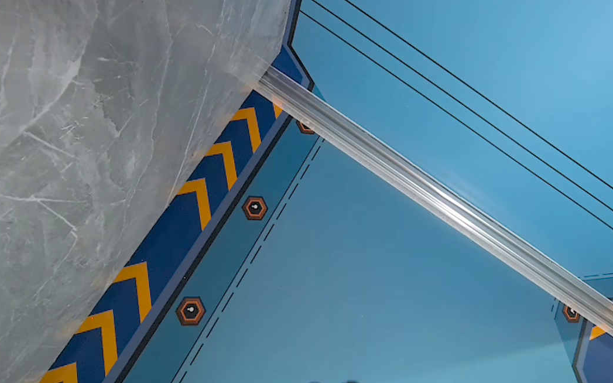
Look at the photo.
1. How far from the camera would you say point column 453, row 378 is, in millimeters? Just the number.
737
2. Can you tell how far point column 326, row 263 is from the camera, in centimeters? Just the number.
74.5
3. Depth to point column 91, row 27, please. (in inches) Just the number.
9.7
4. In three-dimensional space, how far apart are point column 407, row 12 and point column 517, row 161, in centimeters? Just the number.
29.9
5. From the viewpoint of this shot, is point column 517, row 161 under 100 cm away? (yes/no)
yes
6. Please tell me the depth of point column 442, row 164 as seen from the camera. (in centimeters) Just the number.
73.3
